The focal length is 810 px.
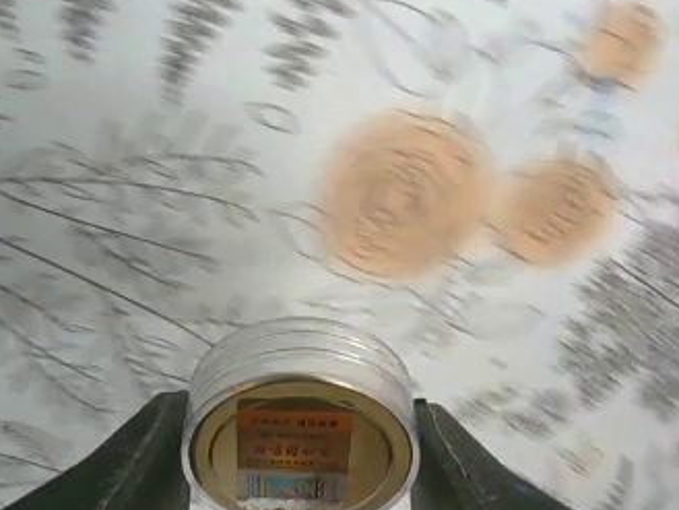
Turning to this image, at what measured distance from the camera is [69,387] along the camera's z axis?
0.175 meters

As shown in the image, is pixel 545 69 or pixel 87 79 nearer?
pixel 87 79

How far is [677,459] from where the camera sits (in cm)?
26.1

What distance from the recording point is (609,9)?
0.575 ft

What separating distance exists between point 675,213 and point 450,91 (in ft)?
0.248

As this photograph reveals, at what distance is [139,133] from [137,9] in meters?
0.023

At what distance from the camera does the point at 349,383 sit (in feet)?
0.407

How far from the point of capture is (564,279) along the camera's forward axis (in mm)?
208

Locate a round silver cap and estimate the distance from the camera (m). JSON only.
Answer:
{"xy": [300, 432], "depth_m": 0.128}

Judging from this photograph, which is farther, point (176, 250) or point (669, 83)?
point (669, 83)

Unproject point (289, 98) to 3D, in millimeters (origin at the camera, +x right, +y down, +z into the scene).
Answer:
(-10, -30, 161)

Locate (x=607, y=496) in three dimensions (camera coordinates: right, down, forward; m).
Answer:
(0.087, 0.078, 0.259)

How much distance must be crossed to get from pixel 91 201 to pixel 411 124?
67mm

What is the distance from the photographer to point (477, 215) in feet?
0.620

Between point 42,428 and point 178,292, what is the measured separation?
4.5 cm

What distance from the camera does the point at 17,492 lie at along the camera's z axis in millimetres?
184

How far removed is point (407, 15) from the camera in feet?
0.530

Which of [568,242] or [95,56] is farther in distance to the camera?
[568,242]
